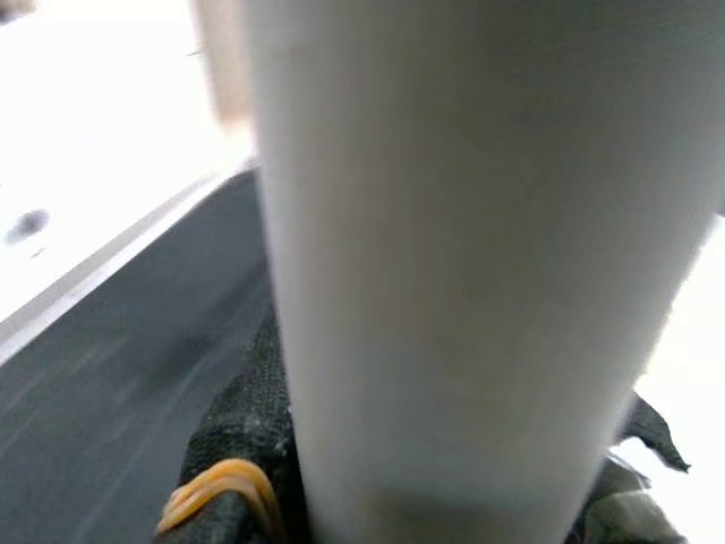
depth at the spot at (x=170, y=247) = 41.9 cm
distance camera to the spot at (x=378, y=440) = 6.4 cm
foreground pick, the spot at (x=321, y=487) vs the spot at (x=23, y=354) = the spot at (x=321, y=487)
the spot at (x=66, y=470)-the spot at (x=184, y=269) closer to camera = the spot at (x=66, y=470)
